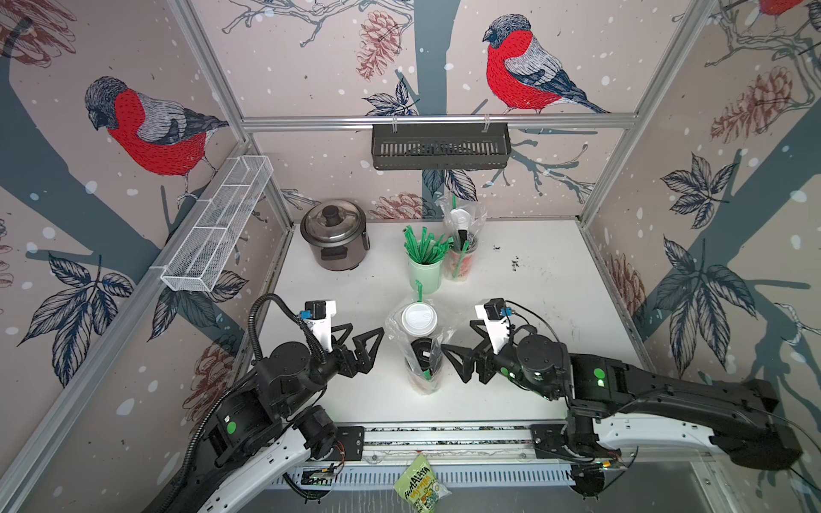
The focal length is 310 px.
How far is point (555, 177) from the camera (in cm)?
113.8
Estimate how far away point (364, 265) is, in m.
1.098
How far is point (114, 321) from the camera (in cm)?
56.4
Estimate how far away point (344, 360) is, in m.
0.548
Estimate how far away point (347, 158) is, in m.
1.078
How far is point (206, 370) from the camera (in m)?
0.818
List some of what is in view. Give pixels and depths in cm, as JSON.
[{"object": "clear plastic carrier bag", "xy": [464, 218], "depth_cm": 99.2}, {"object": "white lid cup", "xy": [462, 217], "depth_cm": 99.6}, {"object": "white wire mesh shelf", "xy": [243, 176], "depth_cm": 93.1}, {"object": "green straw holder cup", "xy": [429, 275], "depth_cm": 92.4}, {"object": "green straws bundle", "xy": [427, 249], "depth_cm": 98.0}, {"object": "silver rice cooker", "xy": [336, 234], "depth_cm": 94.4}]
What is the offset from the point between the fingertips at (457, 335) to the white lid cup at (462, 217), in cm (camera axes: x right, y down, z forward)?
5.8, -27.8, 35.5
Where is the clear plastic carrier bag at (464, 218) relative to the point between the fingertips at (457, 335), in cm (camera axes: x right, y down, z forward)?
6.3, -27.3, 35.1
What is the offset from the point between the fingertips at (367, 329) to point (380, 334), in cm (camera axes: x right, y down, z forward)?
3.4, 0.0, -4.0
